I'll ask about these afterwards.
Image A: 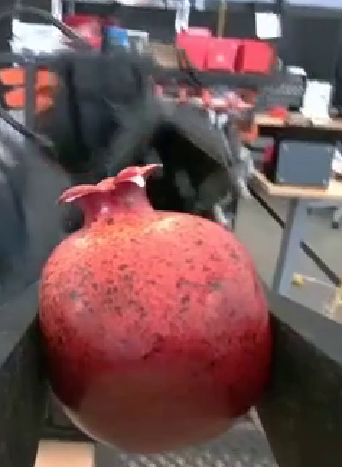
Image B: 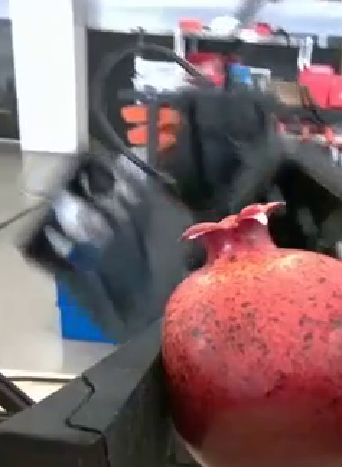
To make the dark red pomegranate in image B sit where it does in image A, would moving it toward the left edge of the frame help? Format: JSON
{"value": "yes"}

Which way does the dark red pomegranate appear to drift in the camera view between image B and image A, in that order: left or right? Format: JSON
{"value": "left"}

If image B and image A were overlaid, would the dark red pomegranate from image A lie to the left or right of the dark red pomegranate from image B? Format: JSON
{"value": "left"}

